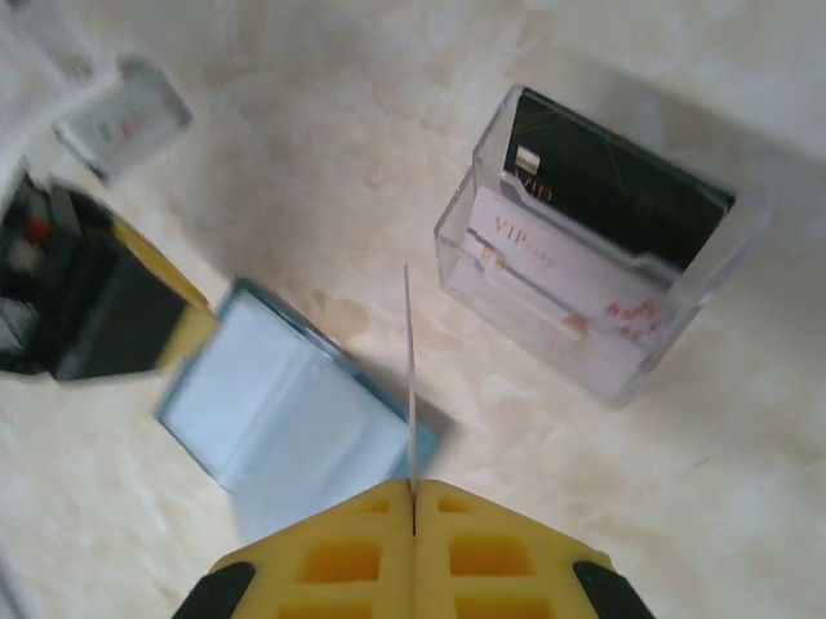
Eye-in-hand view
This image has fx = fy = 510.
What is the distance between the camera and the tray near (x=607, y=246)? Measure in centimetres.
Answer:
About 18.8 centimetres.
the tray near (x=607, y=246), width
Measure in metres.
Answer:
Just about 0.104 metres.
